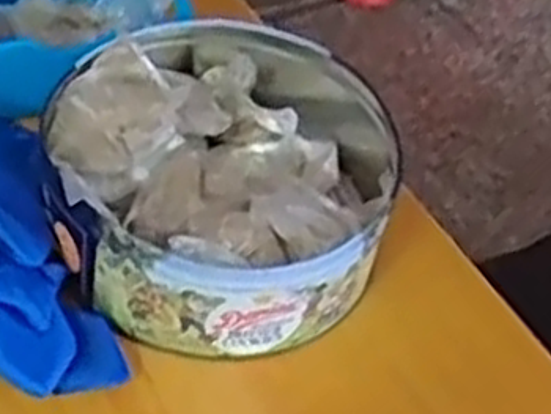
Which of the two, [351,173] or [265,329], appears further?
[351,173]

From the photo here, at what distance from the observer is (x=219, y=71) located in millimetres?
648

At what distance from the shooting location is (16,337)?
52.3 cm

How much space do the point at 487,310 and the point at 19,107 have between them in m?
0.29

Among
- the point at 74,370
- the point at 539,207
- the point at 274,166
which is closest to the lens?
the point at 74,370

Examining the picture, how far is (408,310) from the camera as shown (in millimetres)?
598

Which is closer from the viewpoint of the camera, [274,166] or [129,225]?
[129,225]

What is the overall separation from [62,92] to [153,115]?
5.5 centimetres

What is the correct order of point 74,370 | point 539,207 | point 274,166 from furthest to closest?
point 539,207
point 274,166
point 74,370

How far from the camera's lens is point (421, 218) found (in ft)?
2.08

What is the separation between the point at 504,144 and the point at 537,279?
438 millimetres

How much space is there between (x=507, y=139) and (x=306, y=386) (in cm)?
88.8

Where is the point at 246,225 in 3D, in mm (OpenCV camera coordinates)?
(-14, 9, 533)

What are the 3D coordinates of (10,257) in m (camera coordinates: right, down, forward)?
(-0.133, 0.025, 0.539)

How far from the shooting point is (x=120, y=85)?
596mm

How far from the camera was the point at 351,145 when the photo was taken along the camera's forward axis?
0.65 m

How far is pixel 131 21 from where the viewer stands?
2.193 feet

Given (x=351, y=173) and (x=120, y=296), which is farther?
(x=351, y=173)

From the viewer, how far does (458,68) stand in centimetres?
148.0

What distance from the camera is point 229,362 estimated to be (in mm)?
560

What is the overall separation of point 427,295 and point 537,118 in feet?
2.86

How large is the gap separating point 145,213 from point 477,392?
0.20 meters

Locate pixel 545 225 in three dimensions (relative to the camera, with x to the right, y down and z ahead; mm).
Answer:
(311, 24, 1308)
